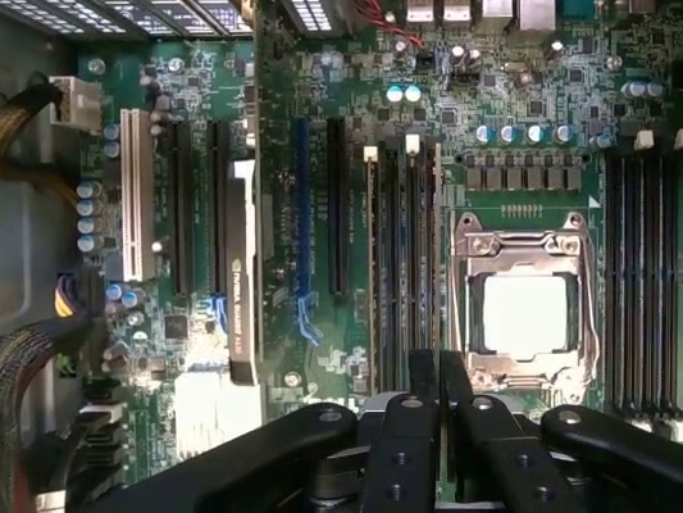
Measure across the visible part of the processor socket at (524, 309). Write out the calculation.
True span: about 8.2 cm
Opposite edges: (524, 231), (524, 387)
Apparent span = 387 - 231 = 156 px
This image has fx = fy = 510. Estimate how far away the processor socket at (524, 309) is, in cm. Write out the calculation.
Depth = focal length * true span / apparent span = 510 * 8.2 / 156 = 26.8 cm
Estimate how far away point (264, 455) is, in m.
0.086
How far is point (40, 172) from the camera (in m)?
0.238
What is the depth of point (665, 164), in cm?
26.0
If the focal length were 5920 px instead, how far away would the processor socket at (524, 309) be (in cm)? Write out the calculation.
Depth = focal length * true span / apparent span = 5920 * 8.2 / 156 = 311.2 cm
